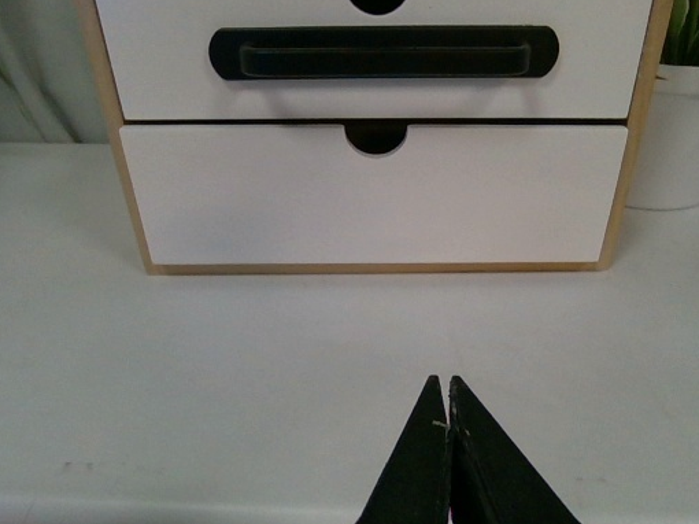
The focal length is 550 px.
What depth would a depth sensor at the camera report for the drawer seen at (373, 51)? Measure in centimetres. 29.7 centimeters
Which one is more in the foreground, pixel (84, 140) or pixel (585, 44)? pixel (585, 44)
What distance is pixel (108, 350) from the camera at? Measure in centimetres. 34.7 centimeters
Distance, pixel (366, 96) to the drawer seen at (373, 51)? Measure in centimetres. 3.6 centimeters
Has pixel (591, 65) got more than 20 centimeters of space between it and the camera? Yes or no? yes
distance from camera to pixel (413, 117)? Measure in centimetres. 33.7 centimeters
What's the distance from my viewpoint to pixel (366, 96)? Measure in centimetres. 33.0 centimeters
